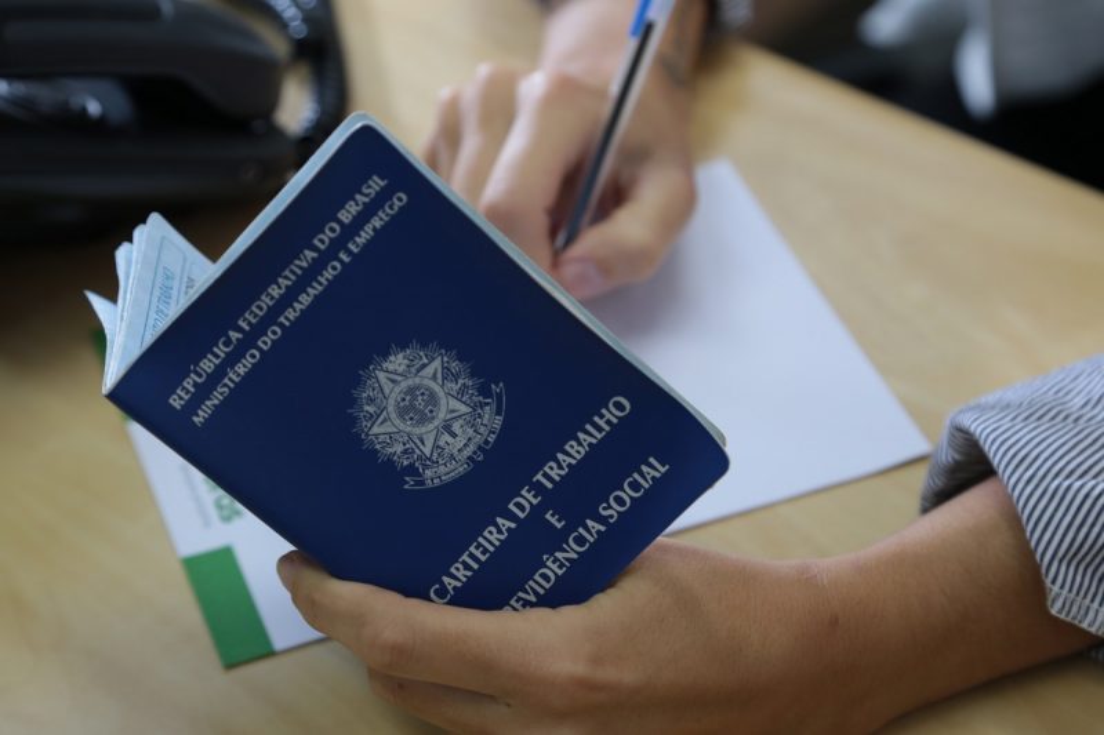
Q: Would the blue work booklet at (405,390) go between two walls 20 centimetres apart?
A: Yes.
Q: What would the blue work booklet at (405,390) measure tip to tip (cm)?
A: 13.3 centimetres.
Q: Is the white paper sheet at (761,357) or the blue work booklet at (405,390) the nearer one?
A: The blue work booklet.
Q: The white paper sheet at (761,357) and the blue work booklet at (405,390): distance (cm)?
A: 17.5 centimetres.
